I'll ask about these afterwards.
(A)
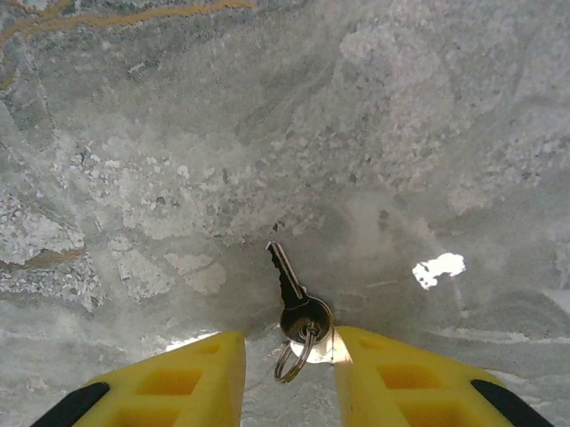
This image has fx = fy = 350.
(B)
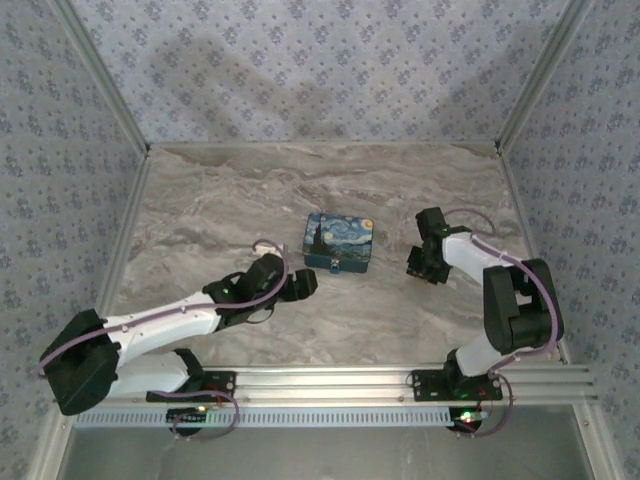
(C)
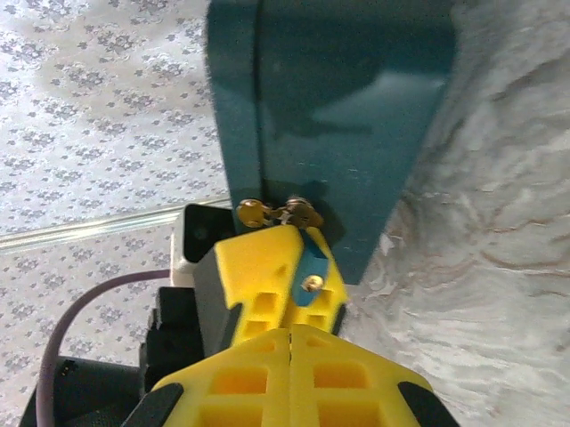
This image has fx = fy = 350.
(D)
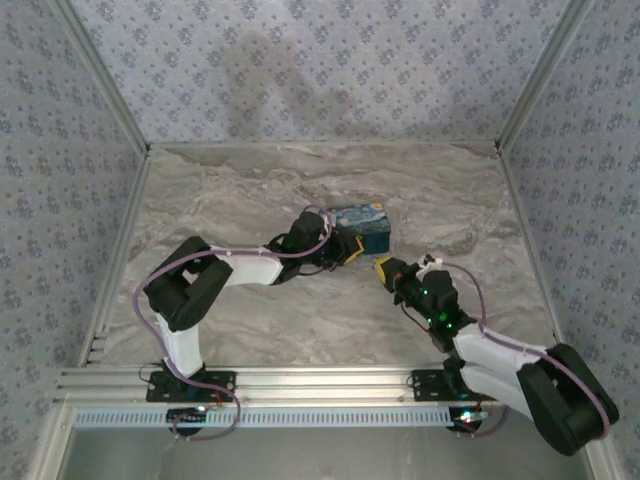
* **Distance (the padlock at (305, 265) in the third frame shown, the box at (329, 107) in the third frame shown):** 6.5cm.
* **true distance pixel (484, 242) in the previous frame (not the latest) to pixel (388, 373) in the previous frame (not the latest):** 13.0cm.
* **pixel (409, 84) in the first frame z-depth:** 7.6cm.
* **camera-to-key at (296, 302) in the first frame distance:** 9.4cm.
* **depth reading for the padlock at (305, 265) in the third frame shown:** 14.4cm.
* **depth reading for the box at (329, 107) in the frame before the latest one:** 11.0cm.
